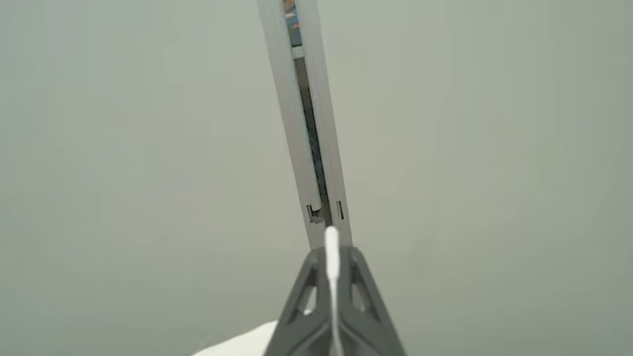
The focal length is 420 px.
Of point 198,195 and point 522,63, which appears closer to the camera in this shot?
point 522,63

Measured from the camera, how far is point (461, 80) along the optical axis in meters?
0.69

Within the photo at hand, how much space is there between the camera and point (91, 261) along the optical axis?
0.84m

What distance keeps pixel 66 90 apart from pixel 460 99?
67.3 cm

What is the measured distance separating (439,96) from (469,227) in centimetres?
24.3

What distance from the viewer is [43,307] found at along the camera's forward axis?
2.876ft

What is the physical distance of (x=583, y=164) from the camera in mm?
706

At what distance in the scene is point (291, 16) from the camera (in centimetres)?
69.4

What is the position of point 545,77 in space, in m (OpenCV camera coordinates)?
(0.363, -0.159, 0.679)

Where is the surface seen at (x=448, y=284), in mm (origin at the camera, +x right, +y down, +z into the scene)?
(257, 206, 797)

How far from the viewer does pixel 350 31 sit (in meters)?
0.69

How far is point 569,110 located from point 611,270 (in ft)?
1.04

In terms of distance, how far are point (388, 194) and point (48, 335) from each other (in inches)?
31.98

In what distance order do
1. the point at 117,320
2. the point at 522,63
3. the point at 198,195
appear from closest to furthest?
1. the point at 522,63
2. the point at 198,195
3. the point at 117,320

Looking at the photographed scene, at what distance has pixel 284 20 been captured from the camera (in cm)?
69.6

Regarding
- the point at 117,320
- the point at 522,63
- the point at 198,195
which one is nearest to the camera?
the point at 522,63

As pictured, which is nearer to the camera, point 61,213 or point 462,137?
point 462,137

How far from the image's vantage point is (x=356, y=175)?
757 mm

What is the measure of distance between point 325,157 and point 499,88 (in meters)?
0.31

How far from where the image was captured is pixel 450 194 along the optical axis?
0.75m

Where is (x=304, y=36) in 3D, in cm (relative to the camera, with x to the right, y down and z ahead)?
(-1.9, -22.4, 69.8)

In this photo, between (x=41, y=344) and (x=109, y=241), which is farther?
(x=41, y=344)

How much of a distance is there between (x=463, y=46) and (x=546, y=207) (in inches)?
12.38
